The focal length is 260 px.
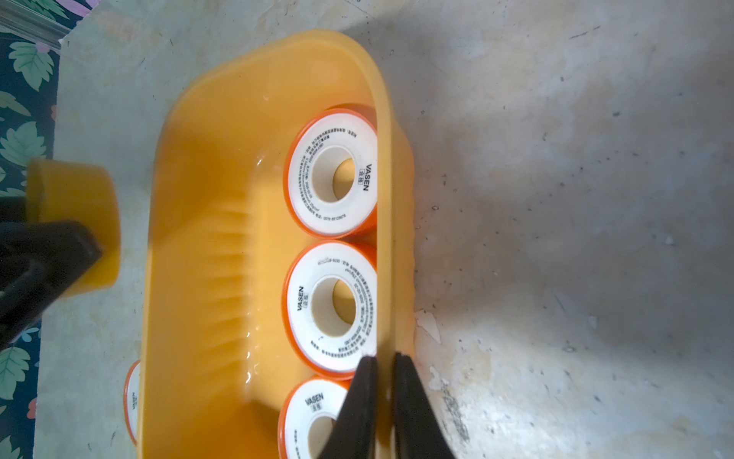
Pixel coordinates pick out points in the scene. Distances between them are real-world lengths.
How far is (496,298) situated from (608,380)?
0.053m

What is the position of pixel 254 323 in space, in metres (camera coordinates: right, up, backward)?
(-0.091, -0.068, -0.191)

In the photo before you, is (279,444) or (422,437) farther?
(279,444)

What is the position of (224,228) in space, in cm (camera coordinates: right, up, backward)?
(-10.6, -0.3, -17.9)

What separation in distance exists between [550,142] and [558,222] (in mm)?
37

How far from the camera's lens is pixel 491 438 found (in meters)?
0.131

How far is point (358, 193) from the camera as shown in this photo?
0.127 m

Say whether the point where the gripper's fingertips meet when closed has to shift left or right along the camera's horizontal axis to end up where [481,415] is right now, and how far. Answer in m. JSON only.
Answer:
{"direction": "right", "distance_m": 0.054}

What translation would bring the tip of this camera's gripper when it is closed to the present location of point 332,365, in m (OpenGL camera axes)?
(-0.023, -0.014, -0.032)

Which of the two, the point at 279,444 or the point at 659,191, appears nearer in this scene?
the point at 659,191

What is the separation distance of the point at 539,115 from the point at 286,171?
0.448ft

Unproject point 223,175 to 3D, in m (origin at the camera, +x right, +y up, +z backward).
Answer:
(-0.106, 0.031, -0.176)

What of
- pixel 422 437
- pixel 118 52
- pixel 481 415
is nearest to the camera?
pixel 422 437

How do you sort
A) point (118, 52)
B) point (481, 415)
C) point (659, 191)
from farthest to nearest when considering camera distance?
point (118, 52) > point (481, 415) > point (659, 191)

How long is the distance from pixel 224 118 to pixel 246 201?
5.6 centimetres

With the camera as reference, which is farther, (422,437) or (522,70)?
(522,70)

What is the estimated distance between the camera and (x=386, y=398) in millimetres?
77

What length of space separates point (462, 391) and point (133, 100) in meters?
0.460

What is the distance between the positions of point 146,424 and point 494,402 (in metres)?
0.190

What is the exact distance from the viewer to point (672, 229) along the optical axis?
10.7 centimetres

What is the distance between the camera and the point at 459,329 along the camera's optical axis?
140mm

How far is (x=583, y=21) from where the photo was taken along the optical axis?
125 millimetres

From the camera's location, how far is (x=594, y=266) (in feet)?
0.386

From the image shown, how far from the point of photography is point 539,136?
13.0cm

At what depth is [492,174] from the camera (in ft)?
0.453

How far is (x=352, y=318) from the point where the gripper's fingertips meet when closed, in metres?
0.047

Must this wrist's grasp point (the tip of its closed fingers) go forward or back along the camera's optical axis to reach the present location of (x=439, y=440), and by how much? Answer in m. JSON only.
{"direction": "back", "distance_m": 0.035}
